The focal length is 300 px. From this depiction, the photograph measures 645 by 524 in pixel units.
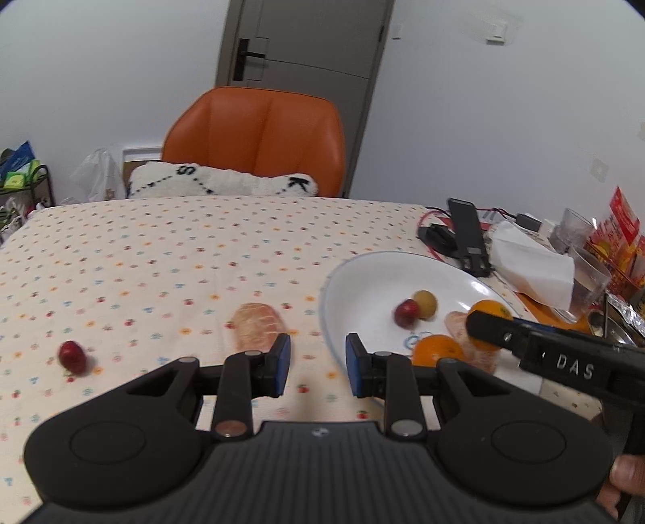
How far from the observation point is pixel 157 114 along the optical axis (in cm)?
122.5

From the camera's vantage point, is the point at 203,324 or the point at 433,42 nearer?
the point at 203,324

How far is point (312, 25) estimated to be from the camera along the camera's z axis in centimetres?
117.7

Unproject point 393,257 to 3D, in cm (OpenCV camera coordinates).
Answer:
(7.3, -1.2, 29.5)

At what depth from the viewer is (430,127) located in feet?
3.741

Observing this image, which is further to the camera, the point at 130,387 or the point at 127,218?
the point at 127,218

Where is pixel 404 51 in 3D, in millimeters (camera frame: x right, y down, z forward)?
(433, -1114, 1192)

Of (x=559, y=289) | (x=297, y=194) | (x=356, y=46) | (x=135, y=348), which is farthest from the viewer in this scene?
(x=356, y=46)

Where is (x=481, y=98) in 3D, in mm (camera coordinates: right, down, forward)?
(593, -630, 854)

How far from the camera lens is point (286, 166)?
71.0cm

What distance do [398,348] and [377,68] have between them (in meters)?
1.714

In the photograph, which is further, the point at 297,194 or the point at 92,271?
the point at 297,194

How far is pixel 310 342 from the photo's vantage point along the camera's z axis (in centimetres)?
23.5

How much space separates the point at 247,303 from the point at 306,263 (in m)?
0.091

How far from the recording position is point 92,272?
24.2 centimetres

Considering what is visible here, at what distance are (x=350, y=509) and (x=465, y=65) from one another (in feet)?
4.344

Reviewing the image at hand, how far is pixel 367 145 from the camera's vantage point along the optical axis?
1.621 meters

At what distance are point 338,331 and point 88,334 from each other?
0.202 m

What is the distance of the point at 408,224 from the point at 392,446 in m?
0.447

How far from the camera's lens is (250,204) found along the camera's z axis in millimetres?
423

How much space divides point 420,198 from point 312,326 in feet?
3.796

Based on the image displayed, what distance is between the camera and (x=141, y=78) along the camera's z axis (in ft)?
3.526

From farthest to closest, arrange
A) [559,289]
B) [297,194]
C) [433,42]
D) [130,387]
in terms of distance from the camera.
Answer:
[433,42], [297,194], [559,289], [130,387]
